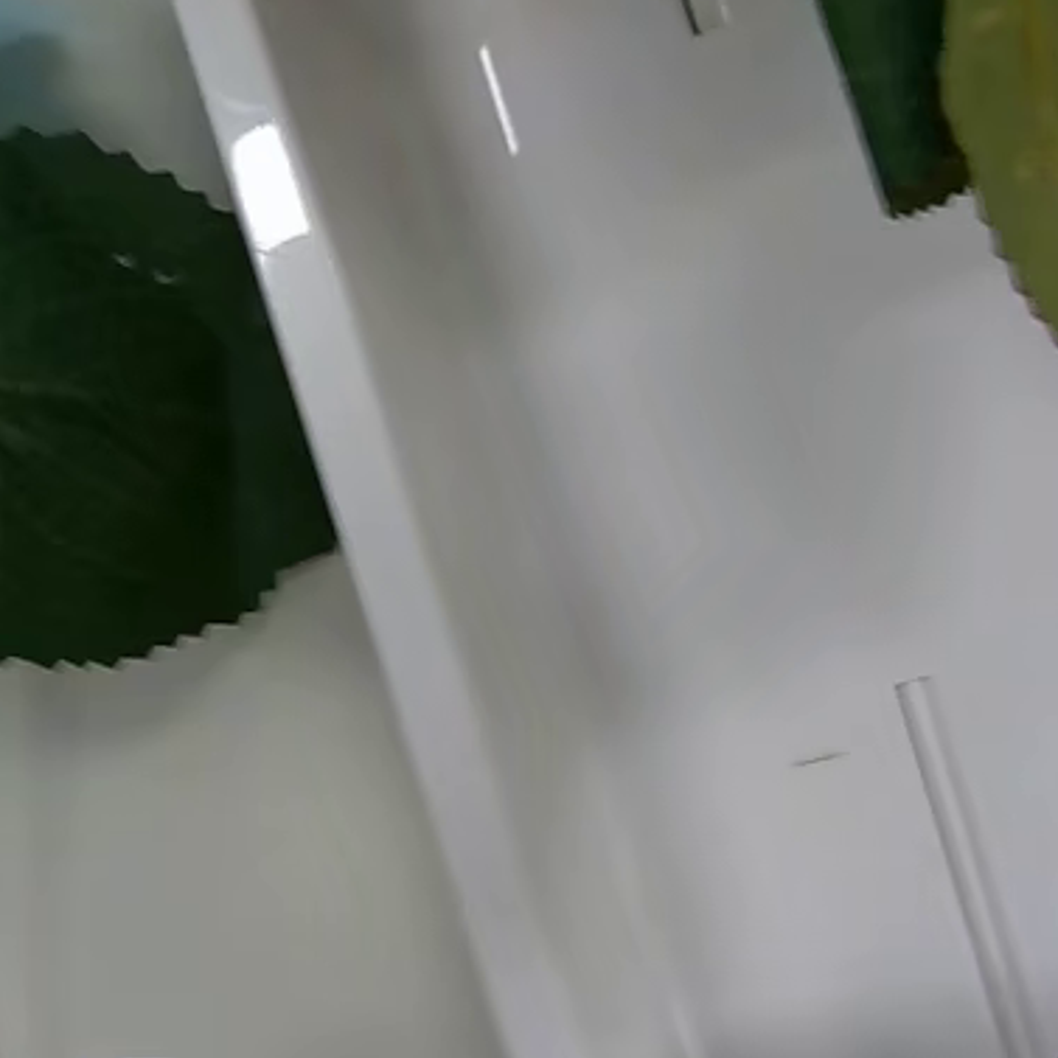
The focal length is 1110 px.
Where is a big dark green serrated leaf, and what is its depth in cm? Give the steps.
Location: (113, 416)
Endpoints: (131, 164), (131, 655)
Apparent size = 655 − 164 = 491 px
Actual size ≈ 8.7 cm
Depth = focal length × actual size / apparent size = 1110 × 8.7 / 491 = 19.7 cm
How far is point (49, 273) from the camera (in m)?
0.181
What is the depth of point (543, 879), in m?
0.162
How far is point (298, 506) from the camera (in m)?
0.201
